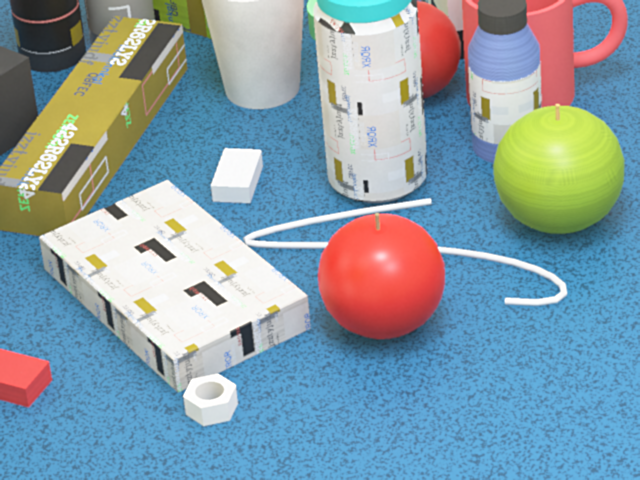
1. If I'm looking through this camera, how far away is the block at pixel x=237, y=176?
About 5.3 ft
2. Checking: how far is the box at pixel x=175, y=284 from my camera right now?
About 5.0 ft
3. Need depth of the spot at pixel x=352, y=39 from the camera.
About 5.0 ft
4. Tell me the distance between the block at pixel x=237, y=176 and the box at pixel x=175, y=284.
About 0.4 ft
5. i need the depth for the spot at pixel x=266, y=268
About 5.0 ft
